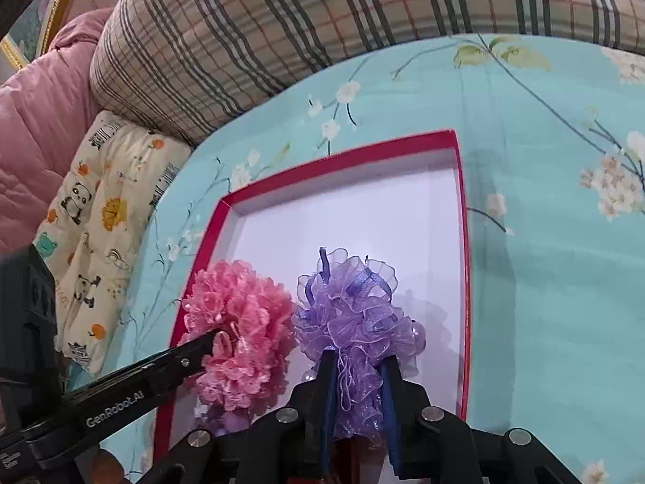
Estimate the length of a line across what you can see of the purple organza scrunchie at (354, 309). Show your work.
Actual span ≈ 4.8 cm
Edges: (308, 358), (410, 317)
Span in the image = √((410 − 308)² + (358 − 317)²) = 110 px
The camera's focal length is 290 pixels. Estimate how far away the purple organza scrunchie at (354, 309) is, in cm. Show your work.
Depth = focal length × actual span ÷ span in the image = 290 × 4.8 ÷ 110 = 12.7 cm
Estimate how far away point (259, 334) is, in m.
0.15
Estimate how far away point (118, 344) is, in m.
0.31
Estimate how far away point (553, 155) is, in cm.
13.7
